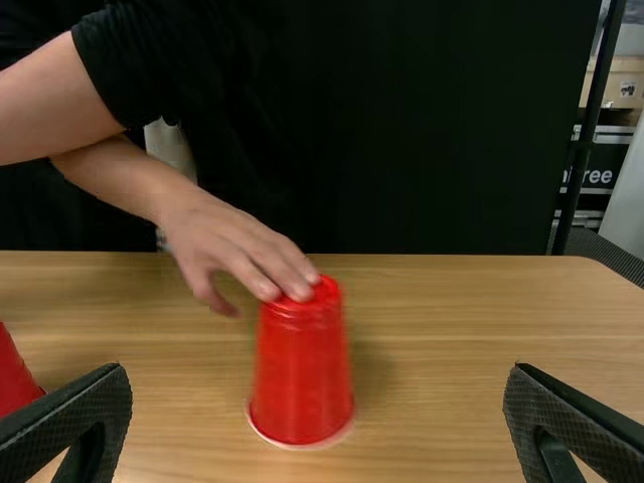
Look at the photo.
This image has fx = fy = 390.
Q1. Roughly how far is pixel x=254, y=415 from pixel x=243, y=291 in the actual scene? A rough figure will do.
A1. About 0.23 metres.

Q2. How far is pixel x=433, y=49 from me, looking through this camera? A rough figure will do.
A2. About 0.74 metres.

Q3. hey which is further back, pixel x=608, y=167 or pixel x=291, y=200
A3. Pixel x=608, y=167.

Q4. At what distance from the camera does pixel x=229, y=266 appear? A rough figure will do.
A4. About 0.31 metres.

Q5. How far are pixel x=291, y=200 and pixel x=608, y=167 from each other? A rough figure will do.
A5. About 2.16 metres.

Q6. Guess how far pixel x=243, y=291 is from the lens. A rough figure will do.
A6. About 0.53 metres.

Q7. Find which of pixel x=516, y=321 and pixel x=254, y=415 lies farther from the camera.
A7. Pixel x=516, y=321.

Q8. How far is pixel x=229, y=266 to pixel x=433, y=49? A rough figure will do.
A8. About 0.64 metres.

